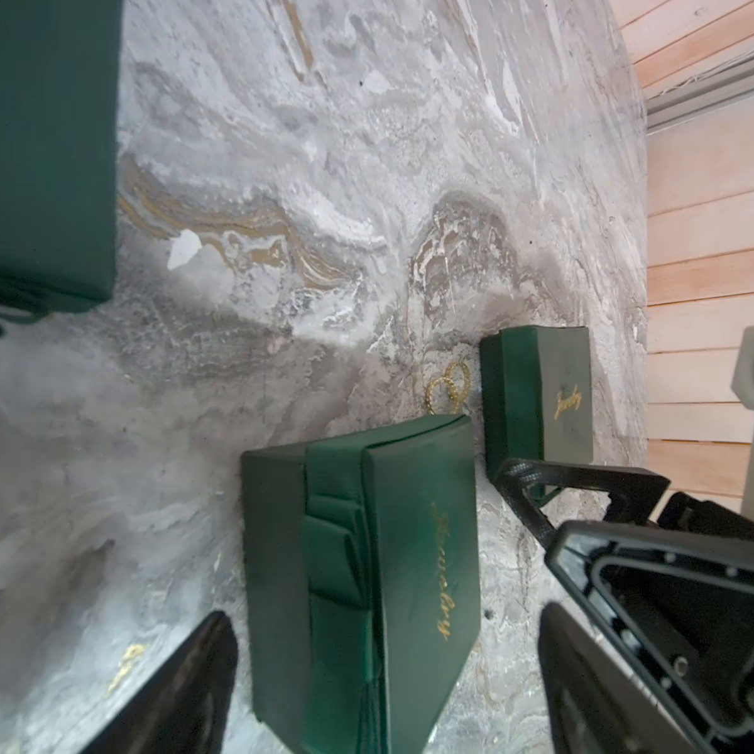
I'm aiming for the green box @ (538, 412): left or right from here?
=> right
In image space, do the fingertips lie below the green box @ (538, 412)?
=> yes
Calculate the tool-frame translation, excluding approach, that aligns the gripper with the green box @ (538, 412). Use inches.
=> right: 3.0; down: 0.8
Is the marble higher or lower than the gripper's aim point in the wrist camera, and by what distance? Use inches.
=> up: 3.3
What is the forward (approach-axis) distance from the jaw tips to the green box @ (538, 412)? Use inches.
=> 4.9
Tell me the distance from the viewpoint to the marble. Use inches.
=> 7.1
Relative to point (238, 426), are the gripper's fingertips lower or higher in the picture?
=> lower
